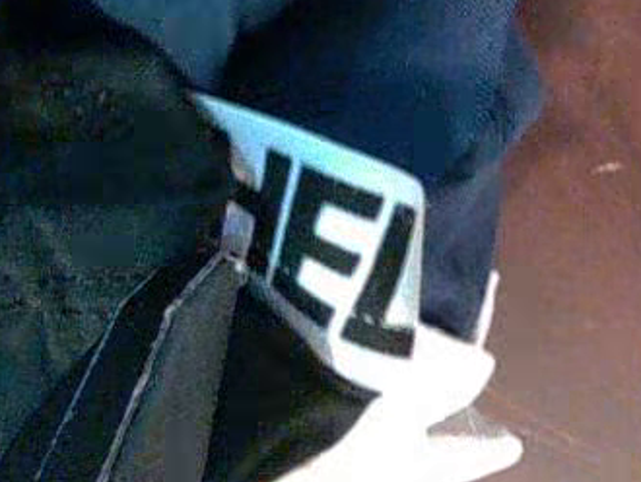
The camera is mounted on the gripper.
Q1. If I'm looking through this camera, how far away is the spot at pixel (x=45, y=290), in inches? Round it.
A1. 5

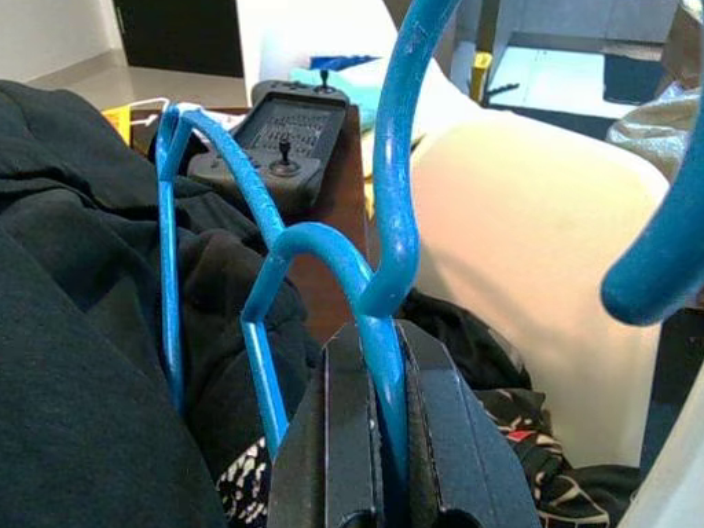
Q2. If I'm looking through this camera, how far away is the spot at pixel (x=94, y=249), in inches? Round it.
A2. 7

